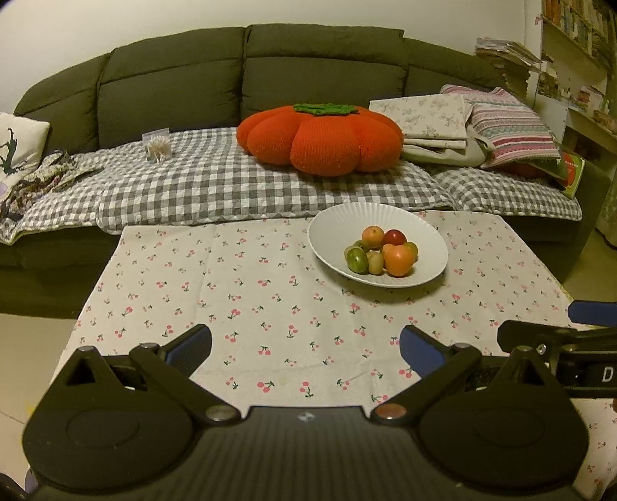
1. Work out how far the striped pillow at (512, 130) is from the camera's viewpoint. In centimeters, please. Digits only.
62
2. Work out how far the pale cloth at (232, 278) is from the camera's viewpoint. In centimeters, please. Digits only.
40
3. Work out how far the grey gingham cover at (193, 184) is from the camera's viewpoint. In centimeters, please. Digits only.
50
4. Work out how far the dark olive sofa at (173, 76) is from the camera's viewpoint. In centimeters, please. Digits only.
80
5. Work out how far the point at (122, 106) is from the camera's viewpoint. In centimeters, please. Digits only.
80
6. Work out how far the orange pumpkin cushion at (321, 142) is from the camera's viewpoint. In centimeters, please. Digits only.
49
